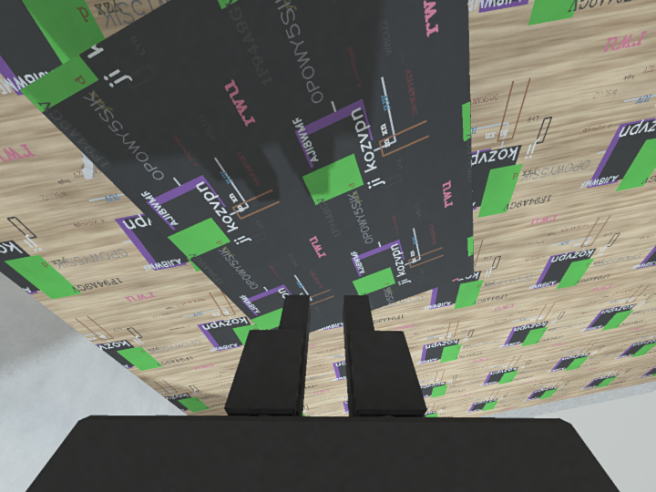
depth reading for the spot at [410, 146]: 14 cm
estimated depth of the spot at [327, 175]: 15 cm
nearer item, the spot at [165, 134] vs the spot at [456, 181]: the spot at [165, 134]
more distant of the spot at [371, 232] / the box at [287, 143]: the spot at [371, 232]
